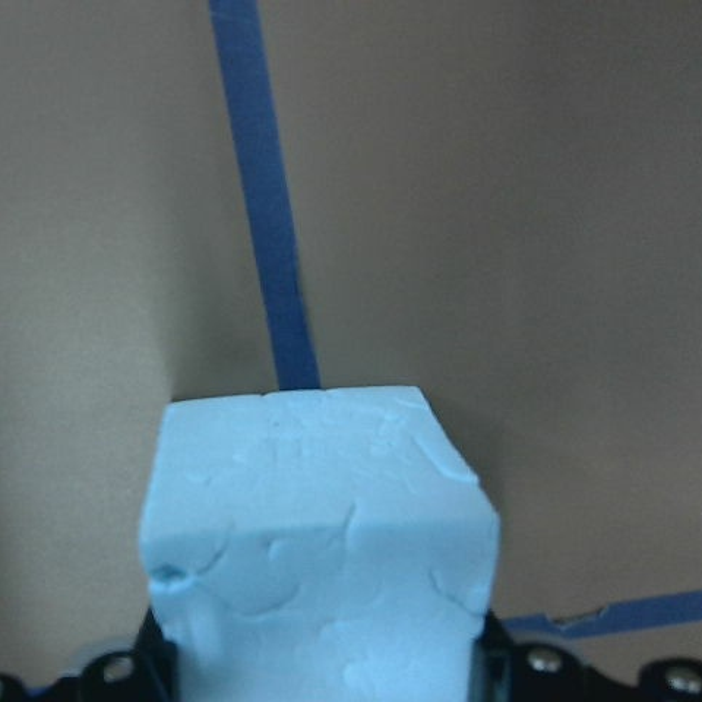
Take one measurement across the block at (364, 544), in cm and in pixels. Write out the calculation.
True size: about 5.6 cm
Edge pixels: (139, 544), (496, 544)
Size in pixels = 496 - 139 = 357 px
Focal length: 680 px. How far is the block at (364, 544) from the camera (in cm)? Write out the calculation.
Depth = focal length * true size / size in pixels = 680 * 5.6 / 357 = 10.7 cm
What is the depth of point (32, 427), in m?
0.172
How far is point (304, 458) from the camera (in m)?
0.129
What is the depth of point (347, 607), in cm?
11.0
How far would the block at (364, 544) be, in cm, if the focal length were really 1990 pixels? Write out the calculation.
Depth = focal length * true size / size in pixels = 1990 * 5.6 / 357 = 31.2 cm
